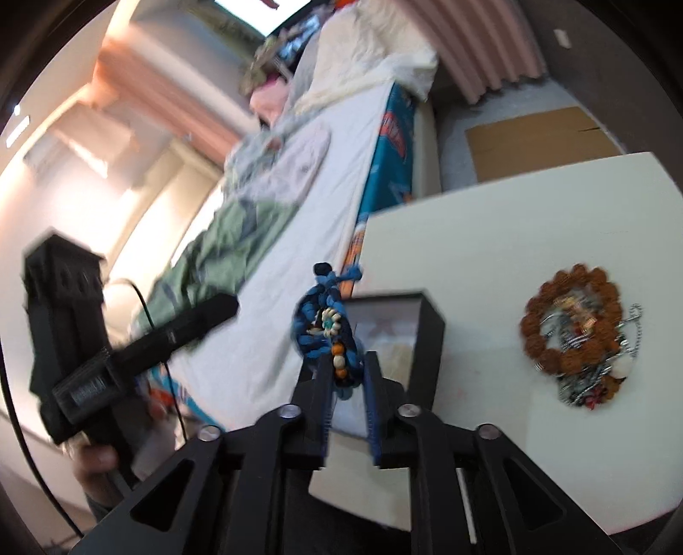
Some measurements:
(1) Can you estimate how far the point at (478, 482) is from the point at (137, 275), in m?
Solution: Somewhere around 2.230 m.
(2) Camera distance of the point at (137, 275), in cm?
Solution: Depth: 155.5 cm.
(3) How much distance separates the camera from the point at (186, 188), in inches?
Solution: About 76.0 in.
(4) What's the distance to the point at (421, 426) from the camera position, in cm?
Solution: The point at (421, 426) sits about 6.5 cm away.
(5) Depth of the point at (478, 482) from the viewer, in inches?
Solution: 1.9 in from the camera.
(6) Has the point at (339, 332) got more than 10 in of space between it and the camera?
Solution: No
